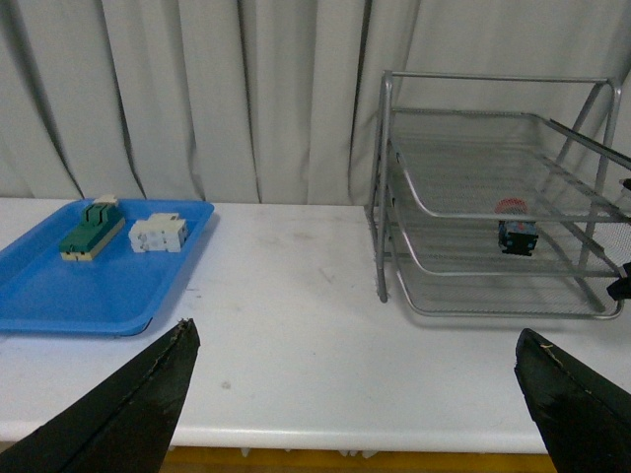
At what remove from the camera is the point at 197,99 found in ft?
2.10

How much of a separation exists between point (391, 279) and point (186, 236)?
32.7 centimetres

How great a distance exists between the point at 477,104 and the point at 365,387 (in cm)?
49.1

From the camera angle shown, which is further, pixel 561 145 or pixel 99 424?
pixel 561 145

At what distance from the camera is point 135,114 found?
2.171ft

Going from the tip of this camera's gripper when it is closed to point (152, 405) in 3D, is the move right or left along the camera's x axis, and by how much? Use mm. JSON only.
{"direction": "left", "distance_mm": 41}

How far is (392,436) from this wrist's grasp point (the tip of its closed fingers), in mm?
305

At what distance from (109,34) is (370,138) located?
17.10 inches

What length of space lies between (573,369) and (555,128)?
0.63 meters

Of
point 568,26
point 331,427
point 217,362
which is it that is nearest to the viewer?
point 331,427

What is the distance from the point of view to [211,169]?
0.72 meters

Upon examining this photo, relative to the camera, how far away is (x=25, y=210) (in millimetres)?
736

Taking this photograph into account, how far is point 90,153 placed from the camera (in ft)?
2.31

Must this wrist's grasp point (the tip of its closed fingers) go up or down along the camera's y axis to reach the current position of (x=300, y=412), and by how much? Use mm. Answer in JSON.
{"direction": "down", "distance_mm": 142}

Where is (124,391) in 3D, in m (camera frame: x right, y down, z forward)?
(-0.035, 0.028, 0.072)

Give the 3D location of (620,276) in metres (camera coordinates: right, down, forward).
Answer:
(0.350, 0.039, 0.446)

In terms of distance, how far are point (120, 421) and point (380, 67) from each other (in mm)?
627

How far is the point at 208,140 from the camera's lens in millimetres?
684

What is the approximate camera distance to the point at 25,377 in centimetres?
40.6

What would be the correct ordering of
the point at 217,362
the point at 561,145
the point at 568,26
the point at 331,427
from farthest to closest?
the point at 561,145 > the point at 568,26 > the point at 217,362 > the point at 331,427

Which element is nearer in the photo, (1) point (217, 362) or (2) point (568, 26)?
(1) point (217, 362)

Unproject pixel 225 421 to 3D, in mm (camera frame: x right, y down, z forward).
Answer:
(-84, 168, 367)

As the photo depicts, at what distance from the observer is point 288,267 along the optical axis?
1.915 feet

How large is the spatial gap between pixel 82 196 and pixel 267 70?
452 mm

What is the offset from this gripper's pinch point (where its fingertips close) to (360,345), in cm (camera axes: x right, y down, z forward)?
(4.3, 9.7, 35.1)

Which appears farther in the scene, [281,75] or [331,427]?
[281,75]

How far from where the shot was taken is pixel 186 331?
0.09 metres
